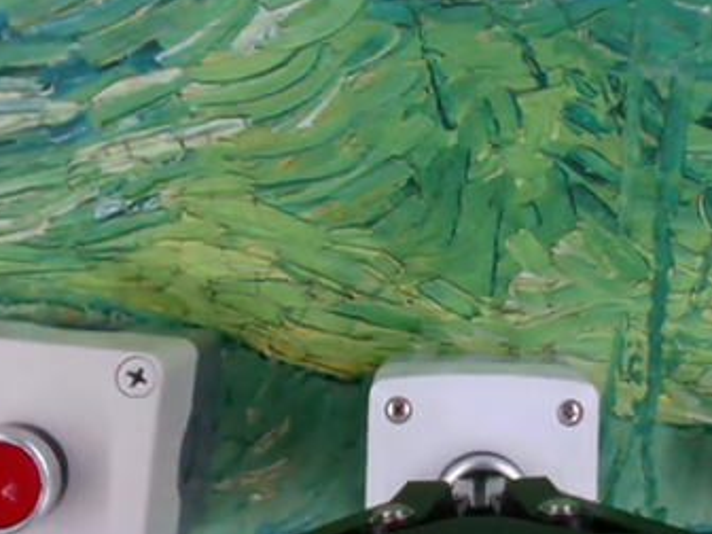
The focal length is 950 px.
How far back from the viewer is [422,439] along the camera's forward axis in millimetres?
287

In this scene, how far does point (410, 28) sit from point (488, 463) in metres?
0.166

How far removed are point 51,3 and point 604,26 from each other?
203mm

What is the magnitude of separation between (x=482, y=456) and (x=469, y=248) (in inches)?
3.75

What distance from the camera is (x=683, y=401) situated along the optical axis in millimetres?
350

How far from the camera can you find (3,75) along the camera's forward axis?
1.207 ft

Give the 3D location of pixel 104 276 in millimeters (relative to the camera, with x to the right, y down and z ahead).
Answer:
(-91, 3, 367)

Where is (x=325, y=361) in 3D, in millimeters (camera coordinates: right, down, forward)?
(-11, 35, 361)

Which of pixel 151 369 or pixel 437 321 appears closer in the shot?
pixel 151 369

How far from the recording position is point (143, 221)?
36.5 cm

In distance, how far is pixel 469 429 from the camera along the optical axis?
0.286m

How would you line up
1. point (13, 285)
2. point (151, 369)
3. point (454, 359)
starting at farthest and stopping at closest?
point (13, 285) > point (454, 359) > point (151, 369)

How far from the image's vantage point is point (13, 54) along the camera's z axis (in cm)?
36.7

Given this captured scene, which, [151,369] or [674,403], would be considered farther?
[674,403]

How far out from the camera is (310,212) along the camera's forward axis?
360 millimetres

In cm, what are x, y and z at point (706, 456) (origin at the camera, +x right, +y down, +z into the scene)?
(13.2, 7.2, 34.9)

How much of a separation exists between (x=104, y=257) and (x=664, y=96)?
0.216 meters

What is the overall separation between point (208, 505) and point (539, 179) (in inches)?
6.76

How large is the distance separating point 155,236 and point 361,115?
87 millimetres

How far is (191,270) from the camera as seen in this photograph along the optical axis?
1.193 feet

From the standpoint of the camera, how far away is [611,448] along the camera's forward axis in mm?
352

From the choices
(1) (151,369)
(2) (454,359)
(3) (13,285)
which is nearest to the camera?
(1) (151,369)
